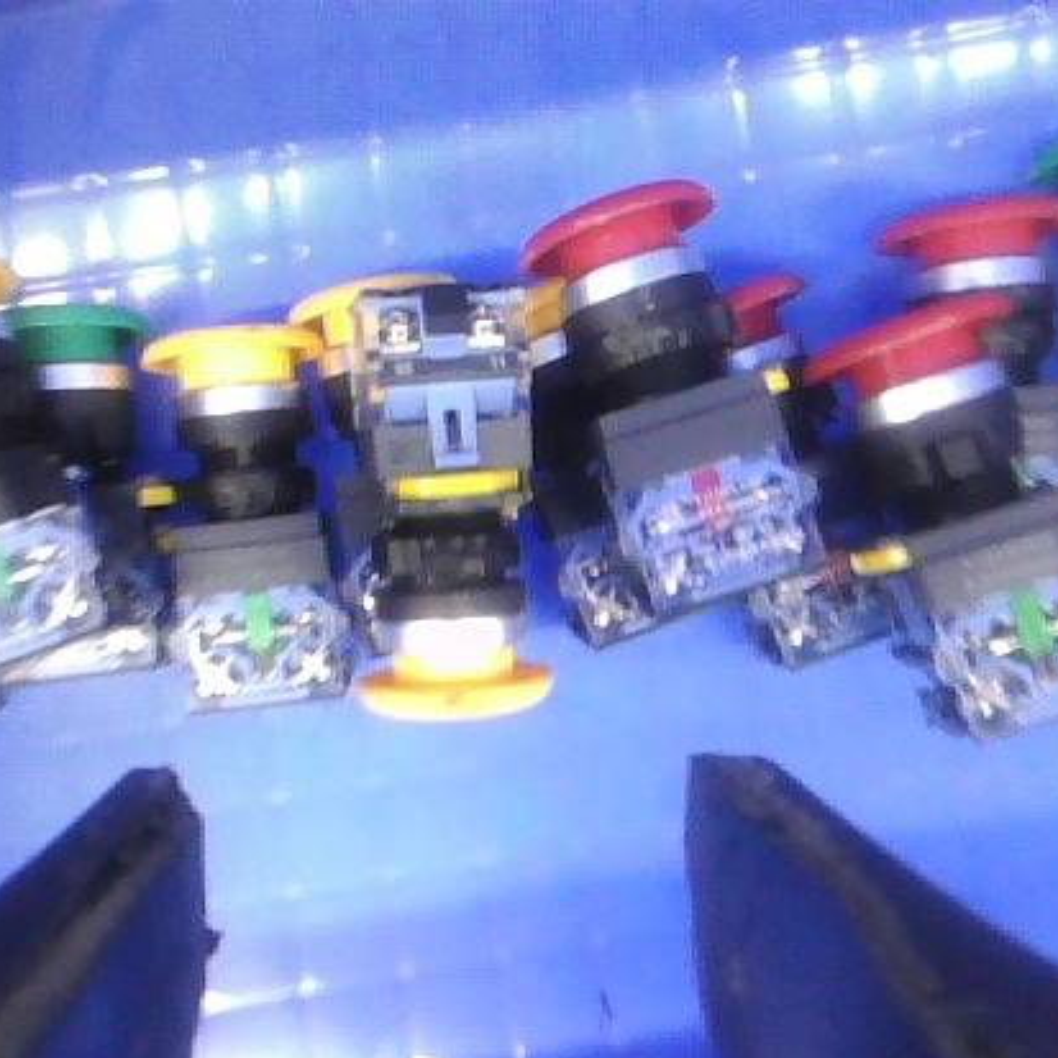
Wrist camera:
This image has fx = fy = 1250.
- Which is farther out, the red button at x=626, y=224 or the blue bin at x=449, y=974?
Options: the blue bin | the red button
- the blue bin
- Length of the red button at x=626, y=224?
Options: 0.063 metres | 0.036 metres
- 0.036 metres
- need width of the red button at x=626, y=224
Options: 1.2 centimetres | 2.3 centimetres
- 1.2 centimetres
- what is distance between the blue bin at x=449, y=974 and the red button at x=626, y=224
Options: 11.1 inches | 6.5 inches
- 6.5 inches
